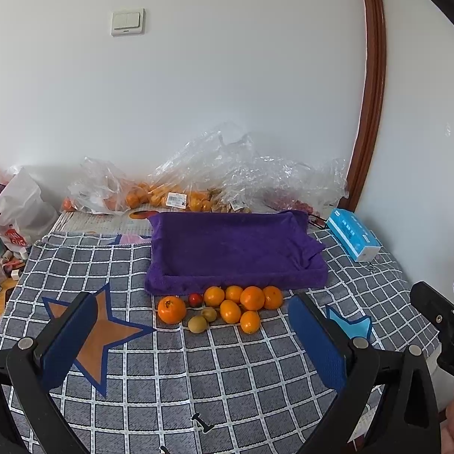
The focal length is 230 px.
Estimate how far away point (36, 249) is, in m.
0.414
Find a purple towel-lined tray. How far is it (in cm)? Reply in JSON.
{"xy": [231, 249], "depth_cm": 47.7}
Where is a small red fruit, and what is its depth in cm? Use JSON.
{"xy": [196, 299], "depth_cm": 35.1}
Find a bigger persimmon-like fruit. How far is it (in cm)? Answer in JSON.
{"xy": [172, 310], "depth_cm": 31.4}
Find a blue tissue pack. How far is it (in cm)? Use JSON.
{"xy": [352, 234], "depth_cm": 46.9}
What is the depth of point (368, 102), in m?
0.517
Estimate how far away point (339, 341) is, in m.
0.066
